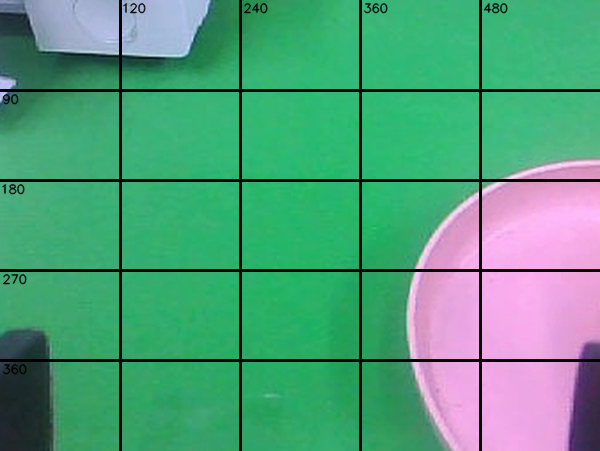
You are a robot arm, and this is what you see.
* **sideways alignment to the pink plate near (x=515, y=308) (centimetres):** right 9.6
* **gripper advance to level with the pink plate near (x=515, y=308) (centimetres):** 25.8
